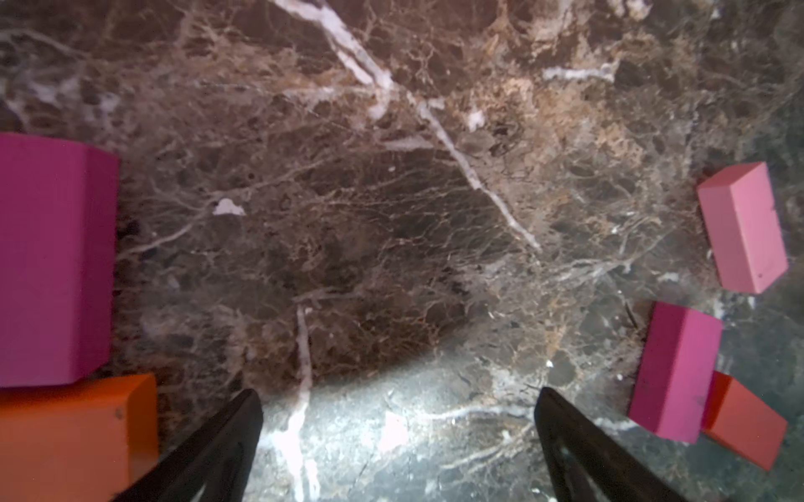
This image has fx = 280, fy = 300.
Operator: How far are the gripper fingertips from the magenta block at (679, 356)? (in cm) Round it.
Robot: approximately 14cm
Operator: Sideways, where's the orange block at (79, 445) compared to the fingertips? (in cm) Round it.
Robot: left: 9cm
